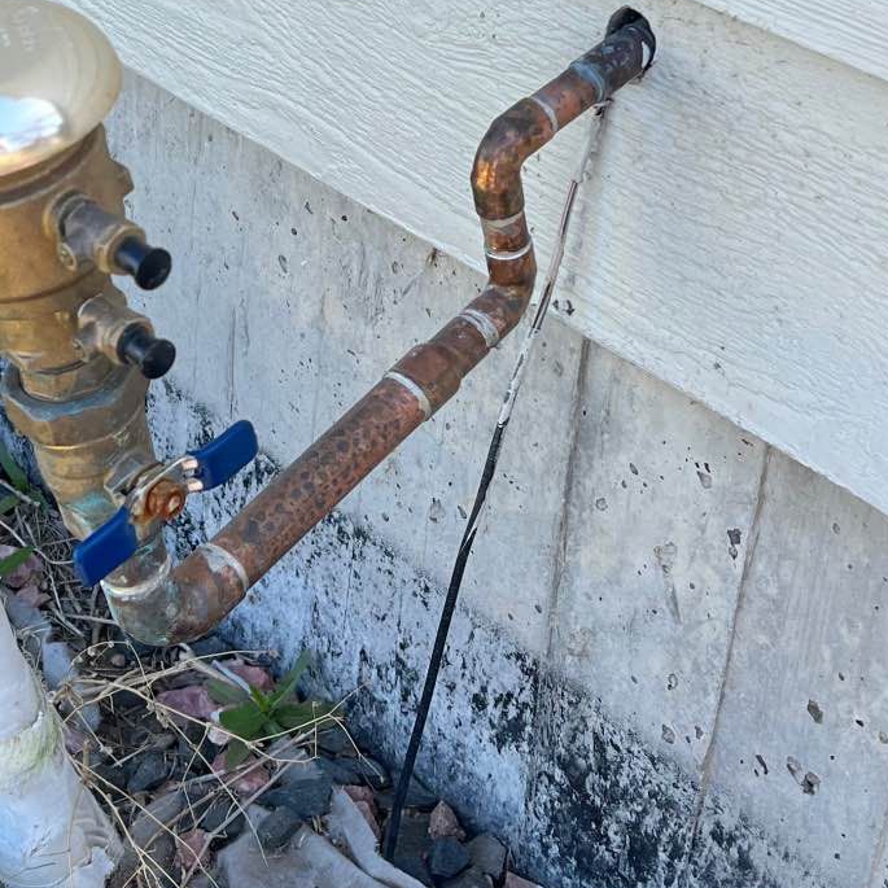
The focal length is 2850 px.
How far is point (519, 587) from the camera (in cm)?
120.0
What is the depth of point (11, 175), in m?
0.840
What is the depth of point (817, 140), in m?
0.941
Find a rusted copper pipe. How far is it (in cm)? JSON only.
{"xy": [412, 373], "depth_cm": 94.7}
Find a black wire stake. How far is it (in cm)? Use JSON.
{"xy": [484, 494], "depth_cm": 110.9}
